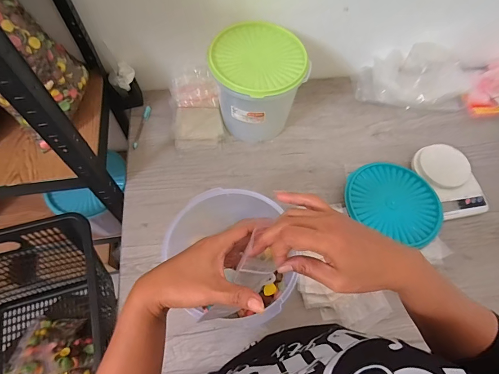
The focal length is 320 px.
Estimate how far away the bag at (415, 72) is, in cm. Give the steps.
Edges: (351, 75), (472, 86)
Real size: about 32.0 cm
Size in the image = sqrt((472 - 351)^2 + (86 - 75)^2) = 121 px
Distance from the camera = focal length * real size / size in the image = 320 * 32.0 / 121 = 84.6 cm
